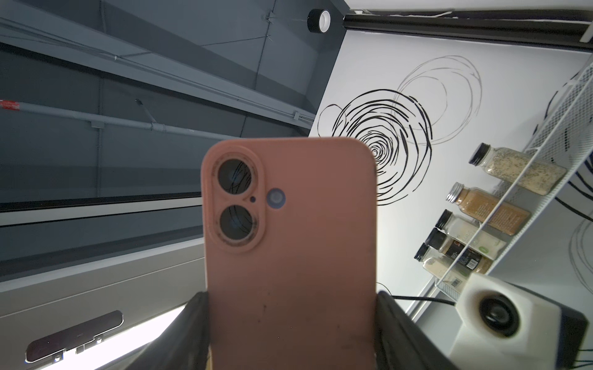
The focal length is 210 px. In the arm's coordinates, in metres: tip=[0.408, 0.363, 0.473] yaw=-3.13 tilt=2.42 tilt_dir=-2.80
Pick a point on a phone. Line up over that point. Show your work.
Phone: at (289, 256)
Where the gripper would land: (313, 331)
Offset right in the picture ~ 0.002 m
Offset up in the picture ~ -0.026 m, after correcting for the viewing angle (in raw pixels, the point is above the landing spot)
Picture right, in the arm's axes = (cos(yaw), sin(yaw)) = (cos(-3.13), sin(-3.13)) = (-1.000, -0.012)
Picture up, in the arm's axes = (-sin(yaw), cos(yaw)) = (0.012, -1.000)
Move = offset right * picture right + offset up * picture up = 0.002 * (-1.000, -0.012) + (-0.026) * (0.012, -1.000) = (-0.002, 0.026) m
Goal = tip + move = (0.408, 0.363) + (-0.002, 0.026) = (0.406, 0.389) m
Length of the move = sqrt((-0.002)**2 + 0.026**2) = 0.026 m
Lined up to begin with (within 0.02 m)? 0.026 >= 0.02, so no
